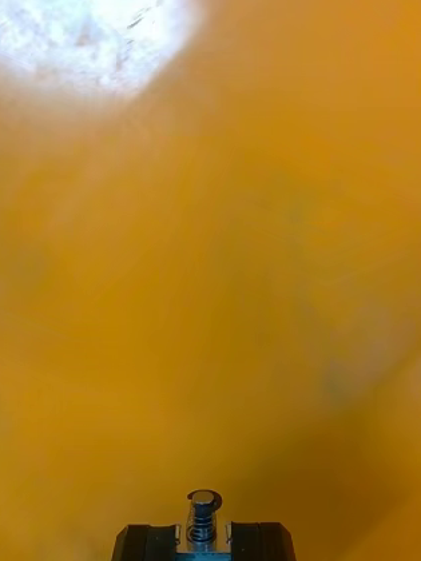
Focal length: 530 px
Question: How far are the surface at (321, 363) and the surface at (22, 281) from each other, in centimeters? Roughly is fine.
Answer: approx 10 cm

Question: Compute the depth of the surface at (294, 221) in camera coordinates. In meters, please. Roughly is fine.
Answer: Depth: 0.16 m.

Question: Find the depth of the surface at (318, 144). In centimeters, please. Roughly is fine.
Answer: 15 cm.

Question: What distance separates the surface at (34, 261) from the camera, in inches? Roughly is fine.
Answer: 6 in or so.

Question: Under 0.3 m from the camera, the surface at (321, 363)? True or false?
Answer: true

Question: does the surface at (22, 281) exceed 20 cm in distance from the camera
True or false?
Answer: false

